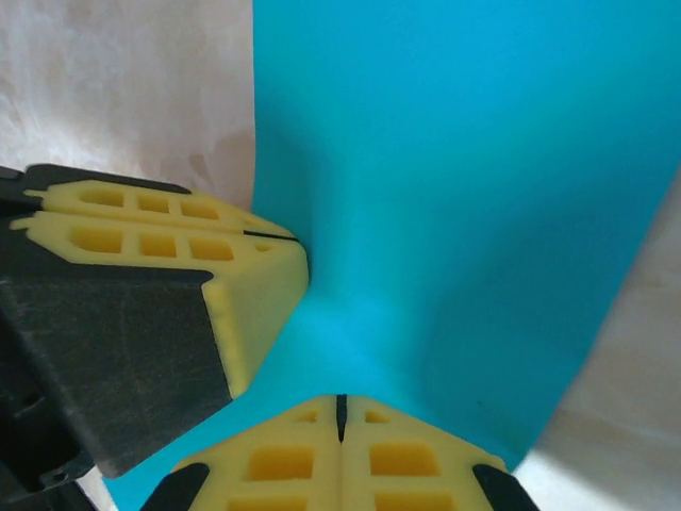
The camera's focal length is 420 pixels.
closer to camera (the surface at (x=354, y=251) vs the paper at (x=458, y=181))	paper at (x=458, y=181)
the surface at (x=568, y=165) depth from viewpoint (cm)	7
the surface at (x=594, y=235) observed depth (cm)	7
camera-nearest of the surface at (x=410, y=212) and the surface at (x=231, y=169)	surface at (x=410, y=212)
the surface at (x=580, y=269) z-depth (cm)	8
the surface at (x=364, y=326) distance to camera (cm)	11
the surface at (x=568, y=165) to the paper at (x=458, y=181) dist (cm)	2
